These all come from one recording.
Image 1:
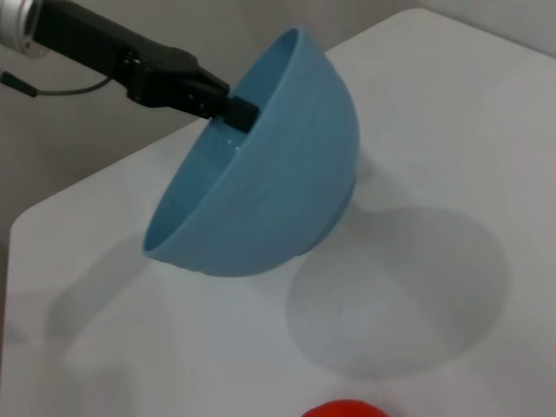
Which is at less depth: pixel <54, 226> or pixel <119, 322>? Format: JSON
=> {"result": "pixel <119, 322>"}
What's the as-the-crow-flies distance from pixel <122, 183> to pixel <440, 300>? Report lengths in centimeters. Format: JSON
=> {"result_cm": 38.8}
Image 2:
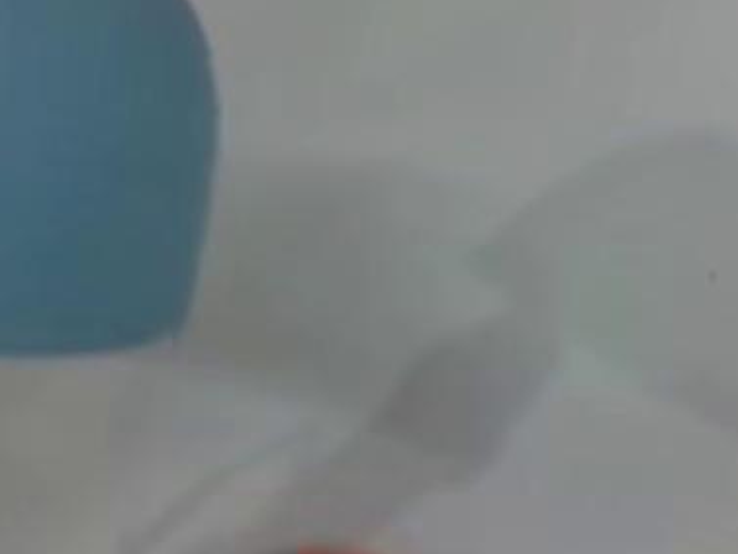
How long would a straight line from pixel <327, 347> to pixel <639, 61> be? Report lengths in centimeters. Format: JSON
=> {"result_cm": 15.6}
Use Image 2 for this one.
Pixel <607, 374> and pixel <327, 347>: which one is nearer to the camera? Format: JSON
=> {"result": "pixel <607, 374>"}
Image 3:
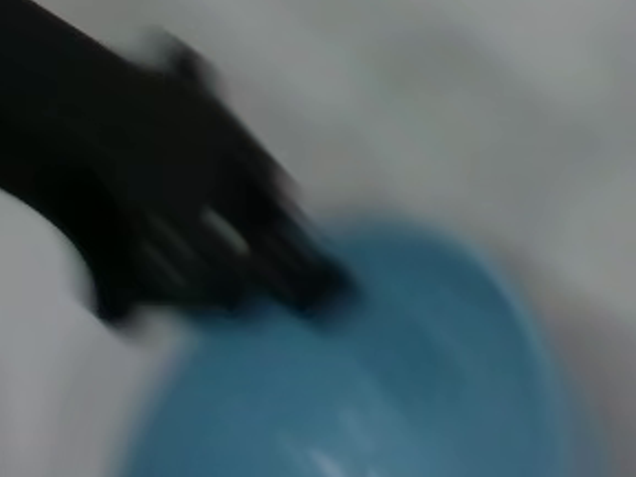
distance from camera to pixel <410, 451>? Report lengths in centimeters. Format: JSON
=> {"result_cm": 39.7}
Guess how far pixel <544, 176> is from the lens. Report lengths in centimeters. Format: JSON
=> {"result_cm": 43.2}
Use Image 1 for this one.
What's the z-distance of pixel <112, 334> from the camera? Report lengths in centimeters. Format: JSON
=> {"result_cm": 42.4}
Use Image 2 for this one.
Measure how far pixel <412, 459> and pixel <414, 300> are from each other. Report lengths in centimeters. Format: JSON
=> {"result_cm": 6.4}
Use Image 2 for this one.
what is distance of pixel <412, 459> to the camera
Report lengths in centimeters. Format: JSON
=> {"result_cm": 38.8}
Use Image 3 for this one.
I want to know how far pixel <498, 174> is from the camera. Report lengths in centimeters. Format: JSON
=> {"result_cm": 44.2}
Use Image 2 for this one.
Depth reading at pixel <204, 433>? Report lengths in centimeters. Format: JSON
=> {"result_cm": 45.2}
